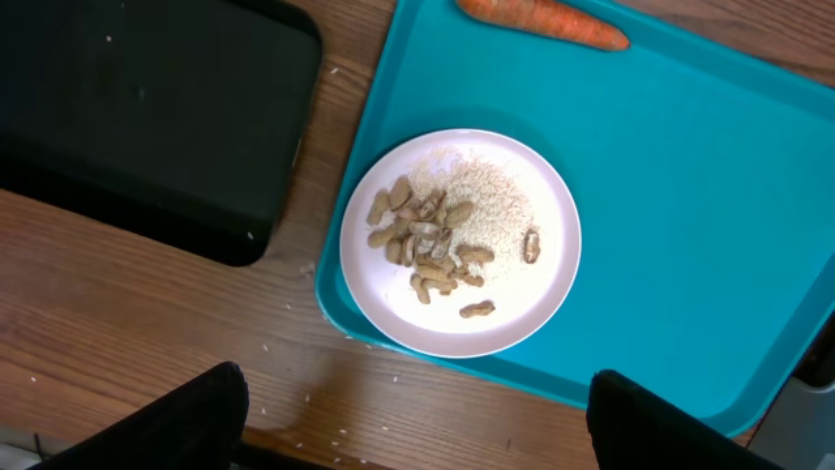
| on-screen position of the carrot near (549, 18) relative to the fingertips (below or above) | Above. |
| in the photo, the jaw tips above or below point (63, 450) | Above. |
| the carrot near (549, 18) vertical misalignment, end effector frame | 3.1 inches up. |
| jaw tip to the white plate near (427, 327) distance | 10.7 inches. |
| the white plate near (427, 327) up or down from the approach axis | Down. |
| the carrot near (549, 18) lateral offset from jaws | 3.4 inches to the right. |
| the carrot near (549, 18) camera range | 11.1 inches. |
